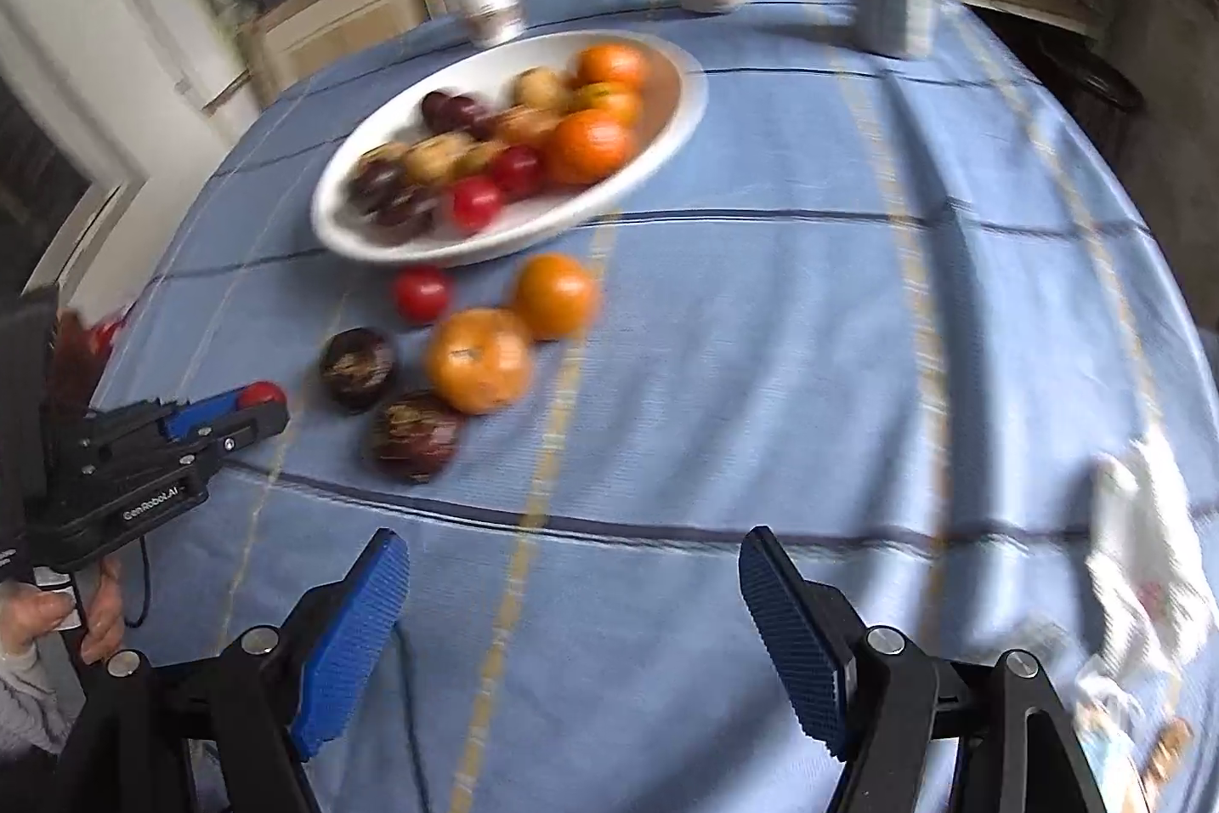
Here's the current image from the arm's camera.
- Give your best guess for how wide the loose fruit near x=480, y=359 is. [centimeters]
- Something like 4.5 cm.
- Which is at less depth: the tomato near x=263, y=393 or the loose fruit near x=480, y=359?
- The loose fruit is closest.
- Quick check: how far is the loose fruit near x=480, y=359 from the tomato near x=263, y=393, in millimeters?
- They're about 130 mm apart.
